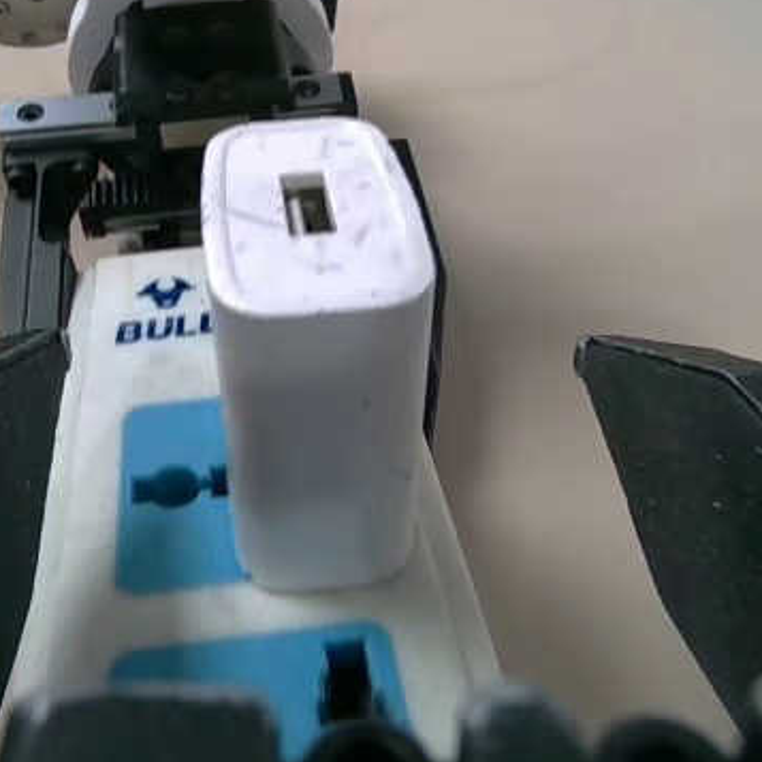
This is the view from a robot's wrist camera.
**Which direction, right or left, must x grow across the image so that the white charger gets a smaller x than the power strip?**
Left

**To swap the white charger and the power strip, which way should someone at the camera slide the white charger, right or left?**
Left

